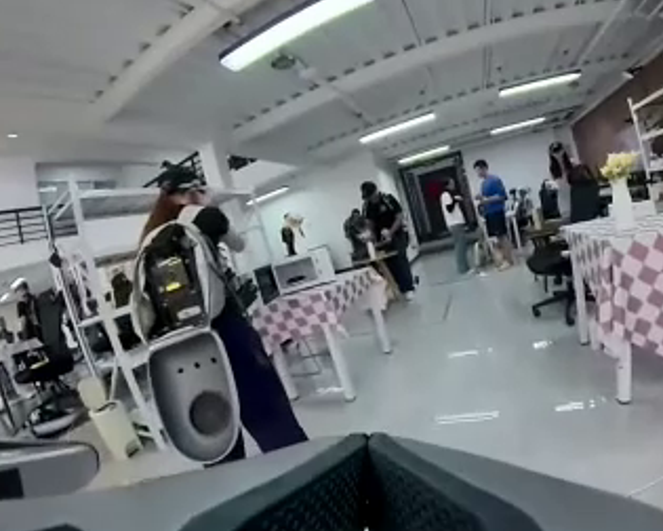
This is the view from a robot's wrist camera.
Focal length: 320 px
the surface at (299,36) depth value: 2.6 meters
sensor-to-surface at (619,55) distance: 3.1 meters
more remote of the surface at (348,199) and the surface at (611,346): the surface at (348,199)
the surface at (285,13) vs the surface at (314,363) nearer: the surface at (285,13)
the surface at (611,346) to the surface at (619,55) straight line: 5.0 meters
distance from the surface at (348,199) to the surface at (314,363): 3.1 meters
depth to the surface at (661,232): 0.8 meters
